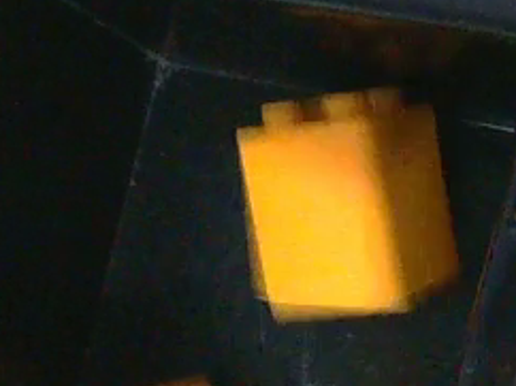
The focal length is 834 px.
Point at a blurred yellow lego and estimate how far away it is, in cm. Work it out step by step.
Position in the image: (346, 208)
Endpoints: (334, 94), (361, 314)
Size in the image = √((361 - 334)² + (314 - 94)²) = 222 px
Real size ≈ 4.8 cm
Distance from the camera = focal length × real size / size in the image = 834 × 4.8 / 222 = 18.0 cm
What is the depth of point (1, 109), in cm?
17.2
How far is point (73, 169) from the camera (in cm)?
20.3
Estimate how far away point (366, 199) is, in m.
0.170
